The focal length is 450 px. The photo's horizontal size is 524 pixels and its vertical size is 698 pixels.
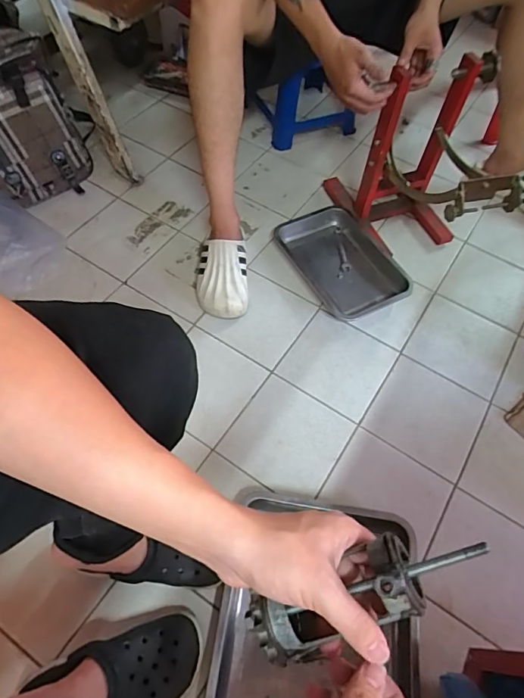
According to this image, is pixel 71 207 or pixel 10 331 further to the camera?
pixel 71 207

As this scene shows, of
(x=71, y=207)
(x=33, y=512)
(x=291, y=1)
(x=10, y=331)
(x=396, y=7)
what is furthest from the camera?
(x=71, y=207)

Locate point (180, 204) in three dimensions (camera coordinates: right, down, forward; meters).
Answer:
(-0.204, -0.361, 1.127)

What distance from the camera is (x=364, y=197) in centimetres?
104.4

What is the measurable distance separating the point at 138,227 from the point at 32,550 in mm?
720

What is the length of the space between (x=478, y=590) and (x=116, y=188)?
45.95 inches

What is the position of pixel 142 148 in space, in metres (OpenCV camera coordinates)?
(-0.326, -0.548, 1.232)

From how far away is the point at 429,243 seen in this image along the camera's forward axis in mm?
1073

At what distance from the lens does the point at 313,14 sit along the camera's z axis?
69.1cm

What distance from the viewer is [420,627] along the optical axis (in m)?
0.672

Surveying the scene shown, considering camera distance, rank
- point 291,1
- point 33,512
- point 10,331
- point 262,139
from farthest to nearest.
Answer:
point 262,139 > point 291,1 > point 33,512 > point 10,331

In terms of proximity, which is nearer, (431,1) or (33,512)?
(33,512)

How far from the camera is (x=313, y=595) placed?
10.68 inches

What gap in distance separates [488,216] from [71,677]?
47.20 inches

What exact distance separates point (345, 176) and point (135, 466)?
113.0 centimetres

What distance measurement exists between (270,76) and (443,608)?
1.104 meters

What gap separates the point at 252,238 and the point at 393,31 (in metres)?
0.514

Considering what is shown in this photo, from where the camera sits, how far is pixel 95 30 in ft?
4.261

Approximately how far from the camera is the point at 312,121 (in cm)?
125.6

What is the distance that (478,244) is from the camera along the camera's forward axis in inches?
41.91

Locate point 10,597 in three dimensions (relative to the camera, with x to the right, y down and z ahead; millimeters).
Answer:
(-385, 382, 691)

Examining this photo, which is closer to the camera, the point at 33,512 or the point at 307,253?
the point at 33,512

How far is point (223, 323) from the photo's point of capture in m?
0.965
